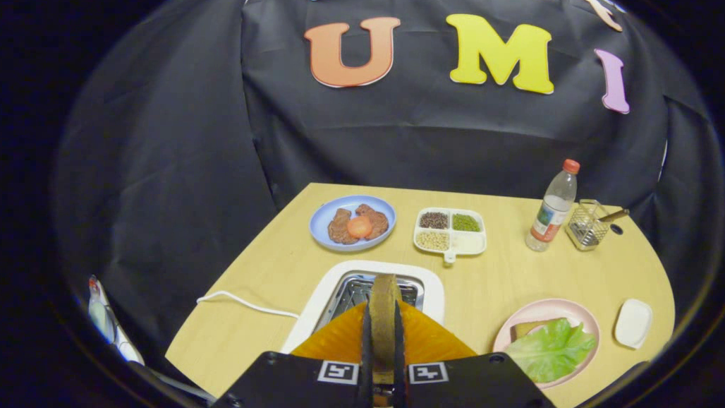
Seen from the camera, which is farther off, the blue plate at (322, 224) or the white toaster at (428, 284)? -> The blue plate is the more distant one.
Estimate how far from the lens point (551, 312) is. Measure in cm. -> Point (551, 312) sits about 23.0 centimetres away.
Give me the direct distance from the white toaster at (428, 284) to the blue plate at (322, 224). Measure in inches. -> Close to 14.7 inches.
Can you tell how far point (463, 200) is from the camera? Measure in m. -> Maybe 0.605 metres.
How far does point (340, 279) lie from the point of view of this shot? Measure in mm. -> The camera is 204 millimetres from point (340, 279).
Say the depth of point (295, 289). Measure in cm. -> 37.0 centimetres or so.
